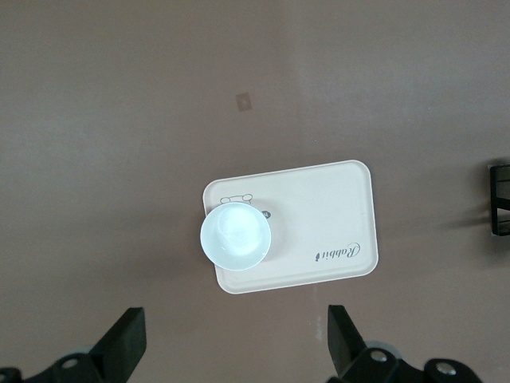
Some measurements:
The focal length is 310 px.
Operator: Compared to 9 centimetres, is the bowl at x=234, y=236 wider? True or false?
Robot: true
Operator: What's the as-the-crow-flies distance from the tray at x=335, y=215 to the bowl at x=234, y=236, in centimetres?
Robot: roughly 19 centimetres
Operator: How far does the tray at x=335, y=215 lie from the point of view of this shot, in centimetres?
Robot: roughly 57 centimetres
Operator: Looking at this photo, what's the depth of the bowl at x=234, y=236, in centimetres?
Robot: roughly 56 centimetres
